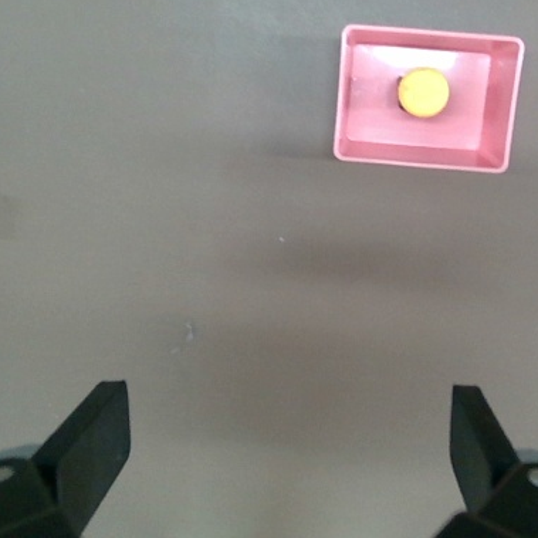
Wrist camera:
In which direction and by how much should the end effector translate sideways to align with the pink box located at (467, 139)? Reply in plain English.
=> In the left-right direction, the pink box is displaced from the claw by 14.3 cm to the right.
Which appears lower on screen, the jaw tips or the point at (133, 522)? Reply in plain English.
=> In the photo, the point at (133, 522) appears lower than the jaw tips.
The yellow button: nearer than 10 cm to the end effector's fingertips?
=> no
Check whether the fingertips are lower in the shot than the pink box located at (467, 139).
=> Yes.
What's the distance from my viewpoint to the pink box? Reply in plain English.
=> The depth of the pink box is 52.1 cm.
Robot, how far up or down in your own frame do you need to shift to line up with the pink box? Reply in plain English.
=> In tool coordinates, the vertical delta from the gripper's pointing axis to the pink box is 7.4 cm up.
